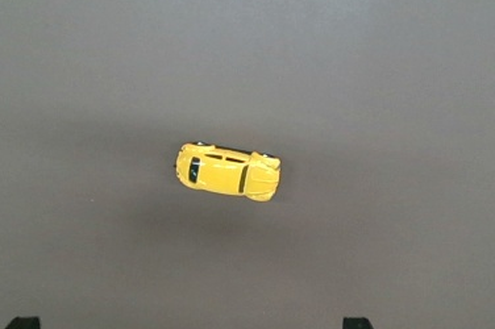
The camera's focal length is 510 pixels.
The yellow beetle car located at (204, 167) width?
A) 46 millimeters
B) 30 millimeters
A) 46 millimeters
